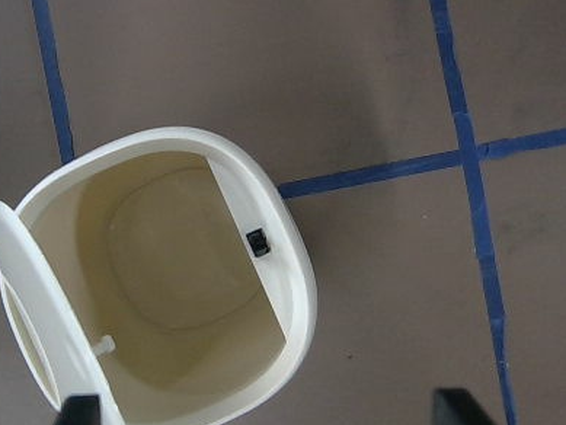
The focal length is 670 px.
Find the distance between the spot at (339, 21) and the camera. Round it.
It's 0.41 metres away.
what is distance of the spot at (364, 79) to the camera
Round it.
The spot at (364, 79) sits about 0.41 metres away.
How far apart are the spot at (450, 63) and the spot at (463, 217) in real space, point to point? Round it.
Around 0.09 metres, point to point.
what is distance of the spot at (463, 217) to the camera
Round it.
The depth is 0.42 metres.
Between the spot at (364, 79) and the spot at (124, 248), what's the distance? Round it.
~0.18 metres
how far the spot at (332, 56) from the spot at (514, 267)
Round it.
About 0.17 metres, straight-line.
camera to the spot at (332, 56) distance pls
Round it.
I'd say 0.41 metres.
